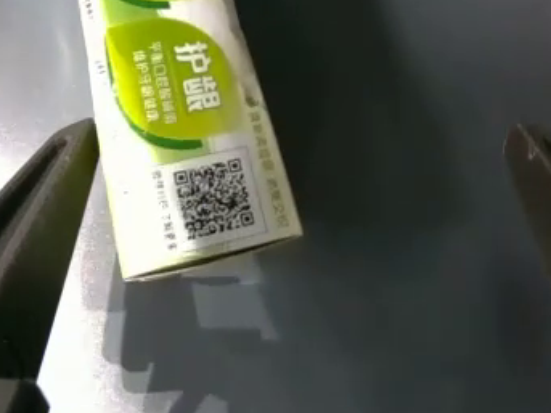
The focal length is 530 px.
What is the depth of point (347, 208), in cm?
17.2
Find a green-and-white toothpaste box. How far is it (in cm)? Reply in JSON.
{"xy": [193, 169], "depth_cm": 11.1}
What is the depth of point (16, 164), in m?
0.154
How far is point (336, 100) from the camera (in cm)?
18.0
